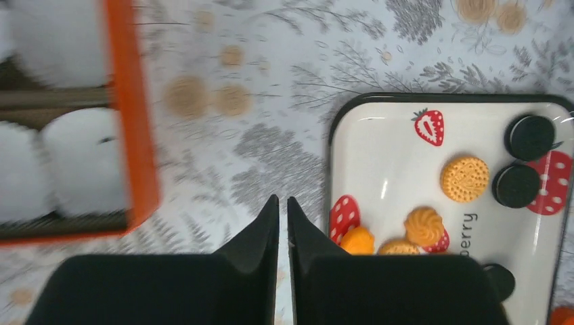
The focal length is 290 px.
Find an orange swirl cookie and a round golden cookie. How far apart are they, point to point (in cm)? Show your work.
Orange swirl cookie: pixel (423, 223), depth ~ 29.8 cm
Round golden cookie: pixel (465, 172), depth ~ 29.1 cm
Offset in the image plane ~ 6.6 cm
Depth offset = 29.8 - 29.1 = 0.7 cm
Distance = sqrt(offset in the image plane**2 + depth offset**2) = sqrt(6.6**2 + 0.7**2) = 6.6 cm
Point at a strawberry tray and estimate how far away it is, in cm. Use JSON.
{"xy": [393, 145], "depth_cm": 29.1}
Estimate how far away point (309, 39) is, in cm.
26.5
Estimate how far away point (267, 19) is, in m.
0.258
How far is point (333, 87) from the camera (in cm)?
27.5
